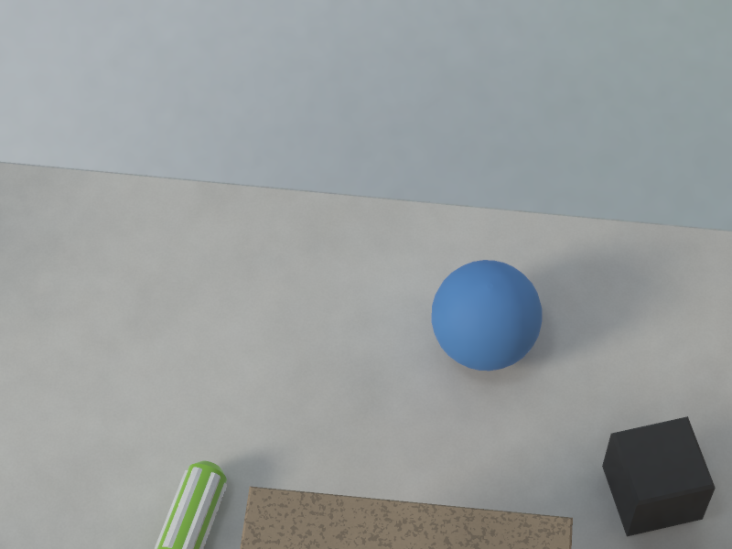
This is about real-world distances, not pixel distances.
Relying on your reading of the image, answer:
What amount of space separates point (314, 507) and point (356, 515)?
0.045 feet

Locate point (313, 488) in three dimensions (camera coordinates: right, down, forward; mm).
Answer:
(-20, 81, 657)

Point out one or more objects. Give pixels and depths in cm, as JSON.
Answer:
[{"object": "ball", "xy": [487, 315], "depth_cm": 65.1}]

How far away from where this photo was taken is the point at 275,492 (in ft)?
1.844

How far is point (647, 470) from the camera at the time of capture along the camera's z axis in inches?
24.74

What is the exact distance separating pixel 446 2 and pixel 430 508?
119.1 cm

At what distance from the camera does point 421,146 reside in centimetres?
160.5

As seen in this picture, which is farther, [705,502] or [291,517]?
[705,502]

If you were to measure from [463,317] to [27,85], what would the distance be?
3.504 feet

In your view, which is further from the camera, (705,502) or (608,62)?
(608,62)

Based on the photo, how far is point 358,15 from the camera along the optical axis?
1689mm

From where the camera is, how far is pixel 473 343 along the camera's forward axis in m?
0.655

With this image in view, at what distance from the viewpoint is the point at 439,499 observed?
25.77 inches

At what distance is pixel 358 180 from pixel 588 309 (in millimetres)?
896

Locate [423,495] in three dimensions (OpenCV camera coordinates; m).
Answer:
(0.022, 0.083, 0.655)

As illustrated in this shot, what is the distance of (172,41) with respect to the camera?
167.1 cm

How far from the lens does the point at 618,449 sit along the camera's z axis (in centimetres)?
63.4

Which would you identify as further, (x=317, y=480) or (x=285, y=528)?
(x=317, y=480)
